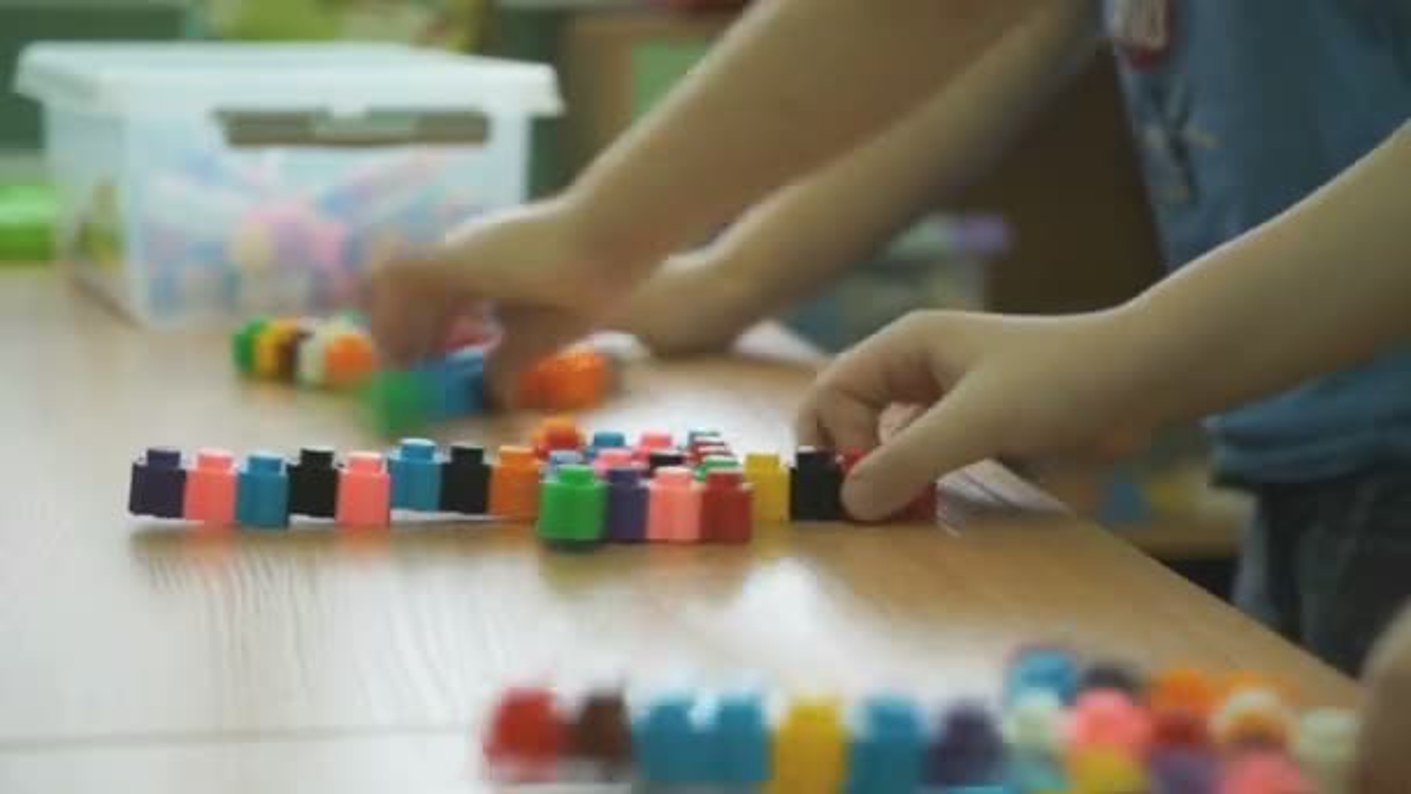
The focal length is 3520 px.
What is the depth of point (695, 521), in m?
1.205
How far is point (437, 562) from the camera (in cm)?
118.2
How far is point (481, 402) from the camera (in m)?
1.462
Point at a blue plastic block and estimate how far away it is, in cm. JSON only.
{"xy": [739, 741], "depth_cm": 96.6}
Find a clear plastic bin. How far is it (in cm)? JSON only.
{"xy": [272, 163], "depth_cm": 173.3}
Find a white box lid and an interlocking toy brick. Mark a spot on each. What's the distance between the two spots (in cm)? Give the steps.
White box lid: pixel (279, 80), depth ~ 173.0 cm
Interlocking toy brick: pixel (525, 737), depth ~ 97.8 cm
Difference across the image ~ 29.6 cm
Depth difference = 173.0 - 97.8 = 75.2 cm
Straight-line distance = sqrt(difference across the image**2 + depth difference**2) = sqrt(29.6**2 + 75.2**2) = 80.8 cm
